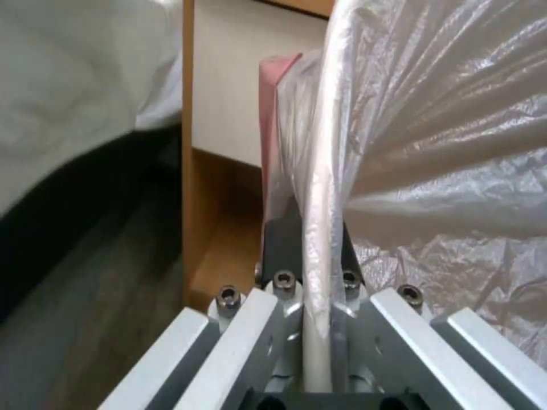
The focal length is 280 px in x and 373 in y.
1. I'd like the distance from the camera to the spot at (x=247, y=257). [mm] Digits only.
581
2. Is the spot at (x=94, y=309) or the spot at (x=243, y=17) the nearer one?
spot at (x=243, y=17)
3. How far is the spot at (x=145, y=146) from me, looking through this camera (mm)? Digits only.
461
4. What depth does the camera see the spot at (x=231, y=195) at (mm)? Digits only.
684
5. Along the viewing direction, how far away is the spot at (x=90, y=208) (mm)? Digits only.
359
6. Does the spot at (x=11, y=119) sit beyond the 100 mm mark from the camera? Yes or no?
Yes
